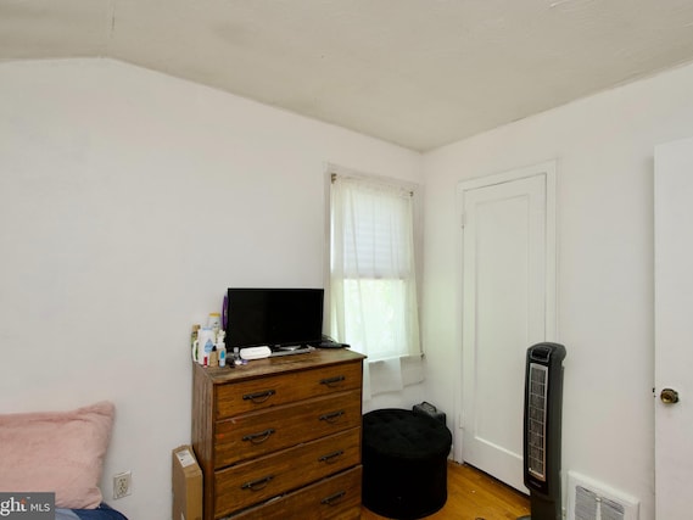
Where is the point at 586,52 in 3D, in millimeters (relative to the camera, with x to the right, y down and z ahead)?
(1127, -970, 1564)

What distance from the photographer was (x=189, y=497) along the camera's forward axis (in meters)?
1.59

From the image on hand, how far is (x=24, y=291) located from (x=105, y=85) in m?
1.05

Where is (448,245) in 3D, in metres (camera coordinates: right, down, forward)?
(0.84, -0.12, 2.78)

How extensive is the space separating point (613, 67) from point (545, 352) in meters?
1.51

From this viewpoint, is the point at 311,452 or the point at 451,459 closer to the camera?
the point at 311,452

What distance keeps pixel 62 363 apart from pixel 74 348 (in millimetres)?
77

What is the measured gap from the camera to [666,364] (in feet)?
5.13

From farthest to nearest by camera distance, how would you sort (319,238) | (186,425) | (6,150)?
(319,238) > (186,425) > (6,150)

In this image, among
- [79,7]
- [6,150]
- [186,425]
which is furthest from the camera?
[186,425]

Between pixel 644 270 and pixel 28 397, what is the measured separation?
9.97ft

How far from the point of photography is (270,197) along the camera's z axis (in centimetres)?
226

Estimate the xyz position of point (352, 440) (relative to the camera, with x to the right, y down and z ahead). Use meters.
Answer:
(0.04, 1.03, 1.97)

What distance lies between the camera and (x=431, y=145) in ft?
9.37

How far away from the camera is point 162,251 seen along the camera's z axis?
190 cm

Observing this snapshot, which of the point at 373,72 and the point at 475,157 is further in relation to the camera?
the point at 475,157

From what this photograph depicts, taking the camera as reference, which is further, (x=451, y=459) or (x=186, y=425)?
(x=451, y=459)

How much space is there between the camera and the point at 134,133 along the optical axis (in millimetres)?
1840

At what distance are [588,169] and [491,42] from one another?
100 centimetres

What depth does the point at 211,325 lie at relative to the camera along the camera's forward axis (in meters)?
1.94

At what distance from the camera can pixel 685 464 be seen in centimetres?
150

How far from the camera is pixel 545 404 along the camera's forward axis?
5.98 ft

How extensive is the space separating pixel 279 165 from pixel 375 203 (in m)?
0.80
